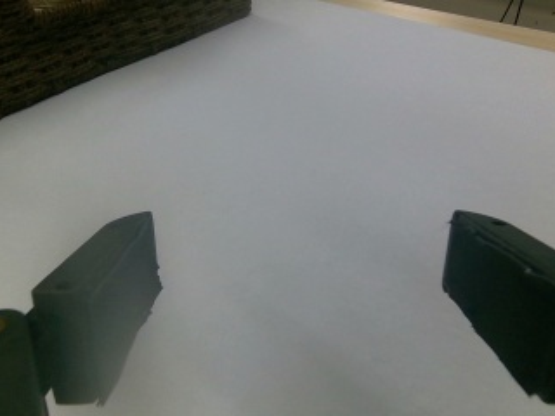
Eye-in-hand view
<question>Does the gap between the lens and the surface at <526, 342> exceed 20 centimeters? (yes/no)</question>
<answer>no</answer>
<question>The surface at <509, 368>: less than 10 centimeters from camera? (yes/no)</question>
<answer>yes</answer>
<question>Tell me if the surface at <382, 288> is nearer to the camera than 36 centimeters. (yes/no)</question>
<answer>yes</answer>
